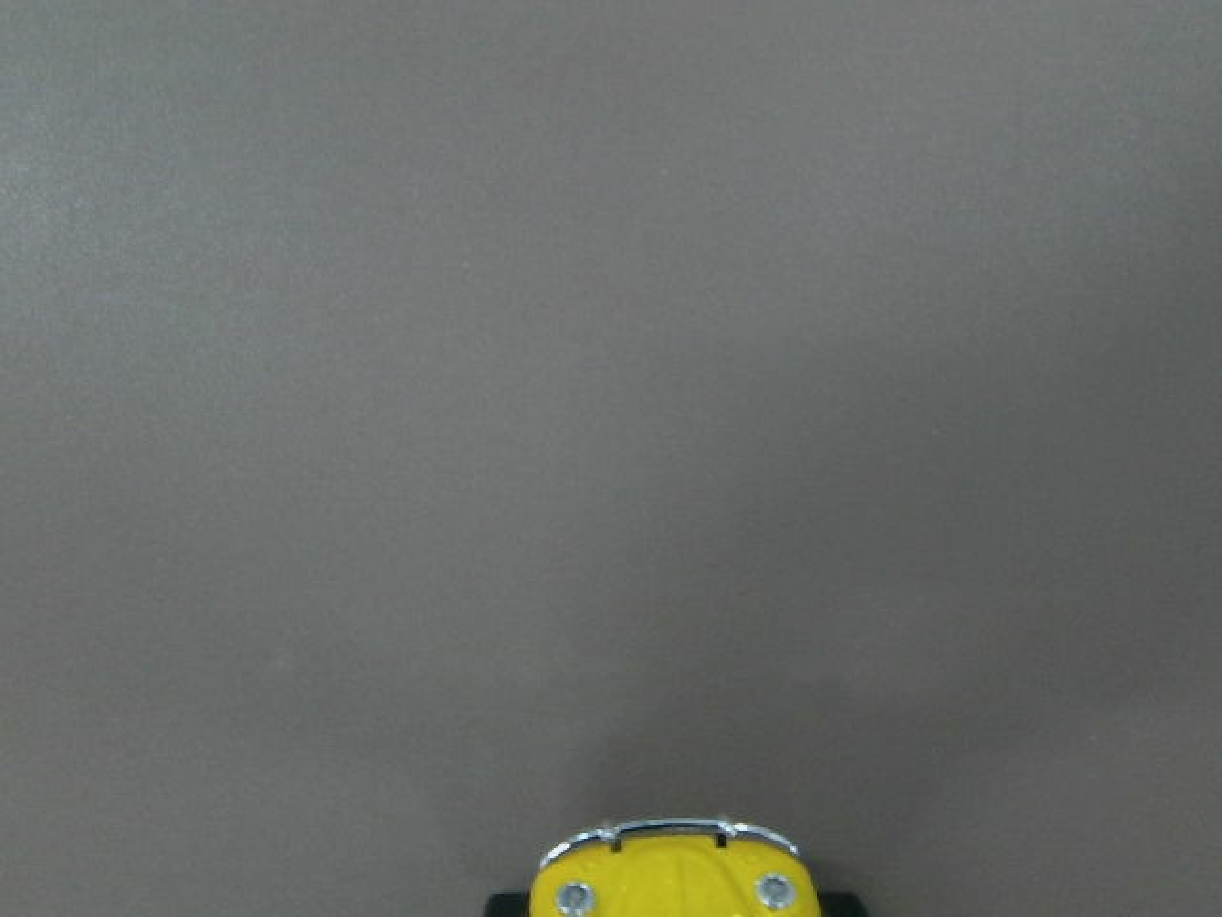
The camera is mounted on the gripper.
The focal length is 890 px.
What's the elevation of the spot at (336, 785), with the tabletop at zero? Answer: roughly 0.000 meters
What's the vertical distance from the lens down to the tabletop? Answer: roughly 0.183 meters
